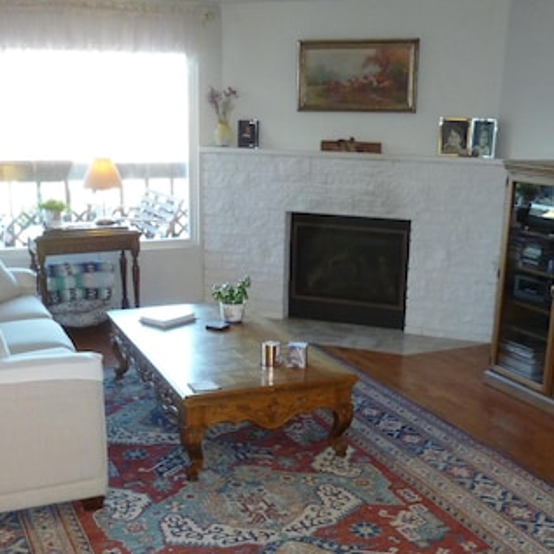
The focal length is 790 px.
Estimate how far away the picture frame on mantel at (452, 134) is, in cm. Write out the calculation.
Endpoints: (454, 117), (455, 155)
Real span ~ 28.2 cm
Apparent span = sqrt((455 - 454)**2 + (155 - 117)**2) = 38 px
Depth = focal length * real span / apparent span = 790 * 28.2 / 38 = 586.3 cm
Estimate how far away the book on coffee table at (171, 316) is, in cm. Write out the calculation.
Endpoints: (139, 320), (196, 315)
Real span ~ 33.4 cm
Apparent span = sqrt((196 - 139)**2 + (320 - 315)**2) = 57 px
Depth = focal length * real span / apparent span = 790 * 33.4 / 57 = 462.9 cm
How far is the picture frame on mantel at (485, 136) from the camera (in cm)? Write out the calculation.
Endpoints: (483, 118), (483, 159)
Real span ~ 29.3 cm
Apparent span = 159 - 118 = 41 px
Depth = focal length * real span / apparent span = 790 * 29.3 / 41 = 564.6 cm
